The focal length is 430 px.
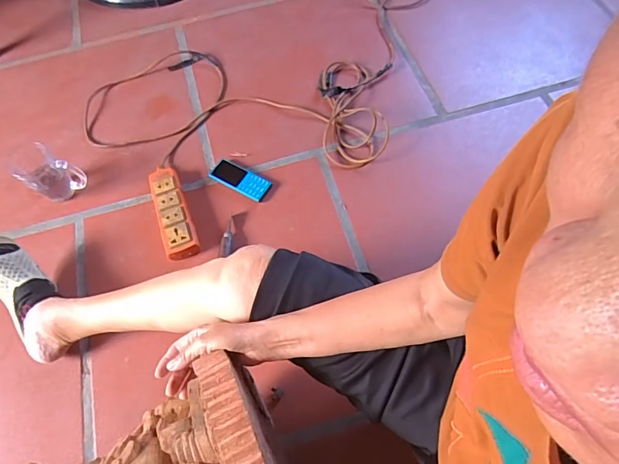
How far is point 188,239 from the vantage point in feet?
2.604

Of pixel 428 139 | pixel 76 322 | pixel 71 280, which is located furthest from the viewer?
pixel 428 139

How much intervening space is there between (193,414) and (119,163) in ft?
2.043

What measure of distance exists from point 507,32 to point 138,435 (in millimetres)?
1149

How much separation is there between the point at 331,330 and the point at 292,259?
0.391 ft

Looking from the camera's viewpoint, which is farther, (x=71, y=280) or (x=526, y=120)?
(x=526, y=120)

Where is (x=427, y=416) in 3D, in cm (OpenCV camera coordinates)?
(14.1, 22.2, 52.0)

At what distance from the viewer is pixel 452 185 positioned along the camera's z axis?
865 millimetres

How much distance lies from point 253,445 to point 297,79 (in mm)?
814

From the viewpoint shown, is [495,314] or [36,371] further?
[36,371]

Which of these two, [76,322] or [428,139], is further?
[428,139]

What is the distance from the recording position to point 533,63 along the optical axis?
1011 millimetres

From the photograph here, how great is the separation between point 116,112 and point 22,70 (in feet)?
1.113

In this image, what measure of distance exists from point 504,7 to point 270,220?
0.836m

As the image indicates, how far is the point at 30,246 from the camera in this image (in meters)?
0.852

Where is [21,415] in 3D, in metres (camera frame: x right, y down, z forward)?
(-0.483, 0.307, 0.707)

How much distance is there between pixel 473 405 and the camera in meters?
0.371

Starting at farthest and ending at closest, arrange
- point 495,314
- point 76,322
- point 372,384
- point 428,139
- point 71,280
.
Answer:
point 428,139
point 71,280
point 76,322
point 372,384
point 495,314

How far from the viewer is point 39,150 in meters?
0.834

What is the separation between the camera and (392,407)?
1.753 ft

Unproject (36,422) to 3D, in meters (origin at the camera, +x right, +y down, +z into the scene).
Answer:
(-0.453, 0.316, 0.701)

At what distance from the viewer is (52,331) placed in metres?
0.694

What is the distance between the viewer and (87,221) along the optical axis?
86.4 centimetres
